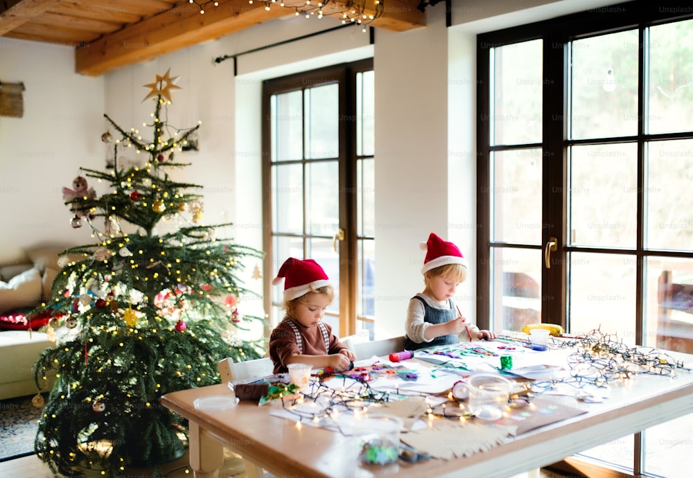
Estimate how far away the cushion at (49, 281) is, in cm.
510.9
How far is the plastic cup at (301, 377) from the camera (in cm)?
194.5
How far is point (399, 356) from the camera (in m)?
2.354
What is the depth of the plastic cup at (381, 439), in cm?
148.4
